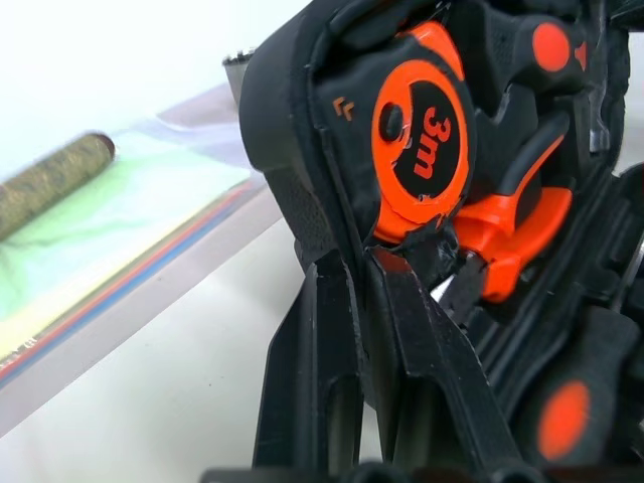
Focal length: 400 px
camera range to the spot at (364, 175) (metres): 0.093
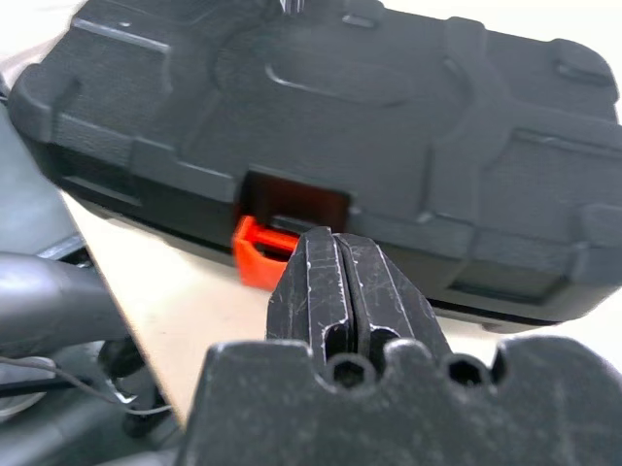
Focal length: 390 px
camera range to the spot at (232, 123) (metres): 0.133
